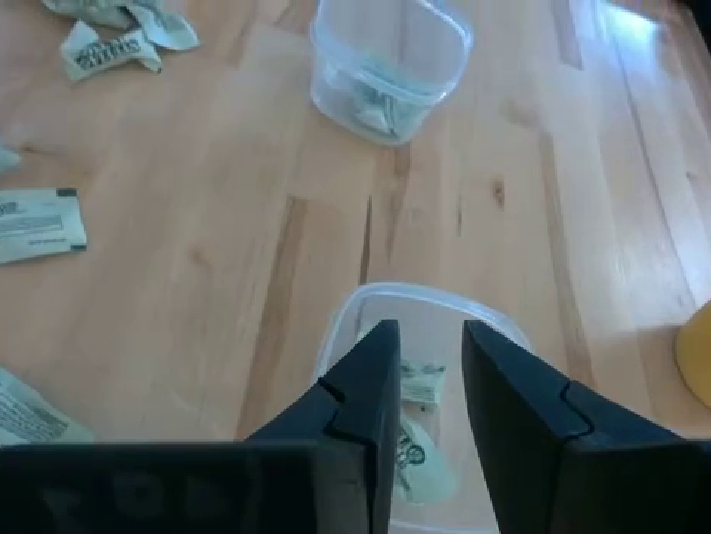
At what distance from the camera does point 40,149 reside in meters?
0.23

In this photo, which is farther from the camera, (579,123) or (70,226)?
(579,123)

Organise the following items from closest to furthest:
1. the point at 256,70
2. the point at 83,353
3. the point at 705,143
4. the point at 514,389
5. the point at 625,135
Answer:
the point at 514,389
the point at 83,353
the point at 256,70
the point at 625,135
the point at 705,143

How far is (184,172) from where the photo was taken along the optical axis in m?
0.25

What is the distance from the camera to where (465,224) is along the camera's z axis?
0.925 ft

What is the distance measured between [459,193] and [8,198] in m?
0.22

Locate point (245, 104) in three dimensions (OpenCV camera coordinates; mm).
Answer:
(-62, -92, 279)

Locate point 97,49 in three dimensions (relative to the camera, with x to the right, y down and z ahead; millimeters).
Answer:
(-129, -109, 252)

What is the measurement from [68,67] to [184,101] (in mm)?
54

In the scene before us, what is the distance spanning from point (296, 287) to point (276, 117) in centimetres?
10.6

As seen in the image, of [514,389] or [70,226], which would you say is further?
[70,226]

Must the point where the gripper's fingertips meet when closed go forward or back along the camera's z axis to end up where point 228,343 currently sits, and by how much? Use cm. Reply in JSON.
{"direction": "forward", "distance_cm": 10.6}

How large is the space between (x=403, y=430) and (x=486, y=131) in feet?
0.71

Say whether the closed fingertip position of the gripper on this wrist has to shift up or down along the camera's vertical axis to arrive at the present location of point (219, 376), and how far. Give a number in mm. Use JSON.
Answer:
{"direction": "down", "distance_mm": 28}

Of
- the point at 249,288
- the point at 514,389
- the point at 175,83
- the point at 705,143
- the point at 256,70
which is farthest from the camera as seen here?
the point at 705,143

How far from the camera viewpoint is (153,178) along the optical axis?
24.1 cm

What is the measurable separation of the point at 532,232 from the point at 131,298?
0.22 m

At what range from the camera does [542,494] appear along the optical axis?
6.7 cm

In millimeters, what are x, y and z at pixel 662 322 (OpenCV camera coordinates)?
(194, 35, 288)

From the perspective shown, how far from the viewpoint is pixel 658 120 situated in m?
0.40

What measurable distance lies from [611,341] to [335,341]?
18.4 cm

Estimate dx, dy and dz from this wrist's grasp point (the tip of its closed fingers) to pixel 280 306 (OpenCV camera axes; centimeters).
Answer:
(-5.4, 0.0, 12.1)

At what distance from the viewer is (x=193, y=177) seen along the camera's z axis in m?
0.25

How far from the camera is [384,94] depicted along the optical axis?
277 millimetres

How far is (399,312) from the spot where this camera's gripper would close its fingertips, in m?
0.08

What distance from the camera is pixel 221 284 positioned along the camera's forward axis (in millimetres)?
226

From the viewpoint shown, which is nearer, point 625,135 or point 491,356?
point 491,356
